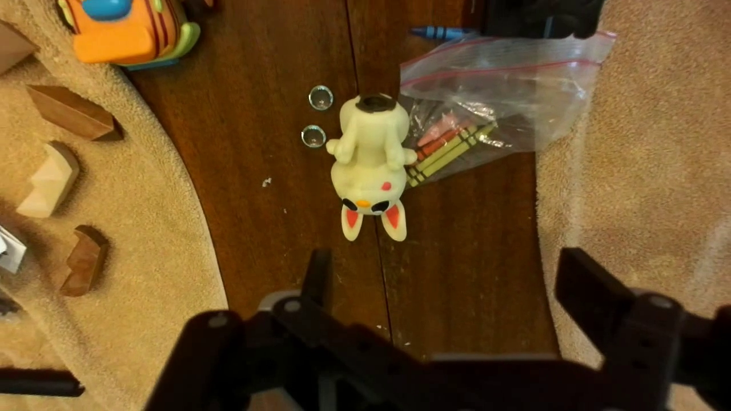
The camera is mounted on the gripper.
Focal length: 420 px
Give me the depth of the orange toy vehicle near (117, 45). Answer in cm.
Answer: 25.7
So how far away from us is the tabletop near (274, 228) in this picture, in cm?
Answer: 39.3
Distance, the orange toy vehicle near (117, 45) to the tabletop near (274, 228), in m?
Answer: 0.192
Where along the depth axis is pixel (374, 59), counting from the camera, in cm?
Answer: 32.1
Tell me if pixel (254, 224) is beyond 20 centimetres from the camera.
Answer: yep
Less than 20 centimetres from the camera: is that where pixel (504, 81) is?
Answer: nope
